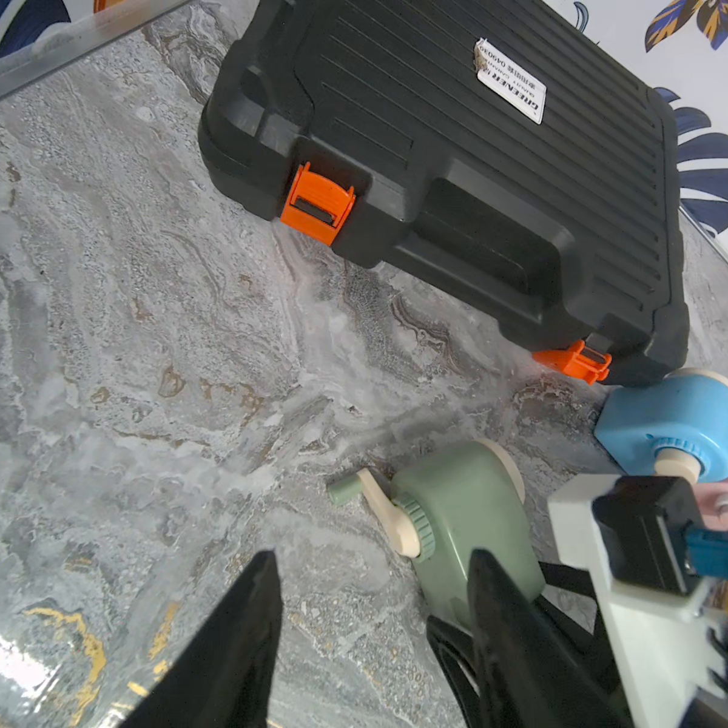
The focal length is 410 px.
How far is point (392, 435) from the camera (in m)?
0.273
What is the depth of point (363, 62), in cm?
24.4
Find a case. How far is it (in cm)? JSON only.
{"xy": [357, 134], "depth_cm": 22.8}
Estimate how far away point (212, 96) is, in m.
0.213
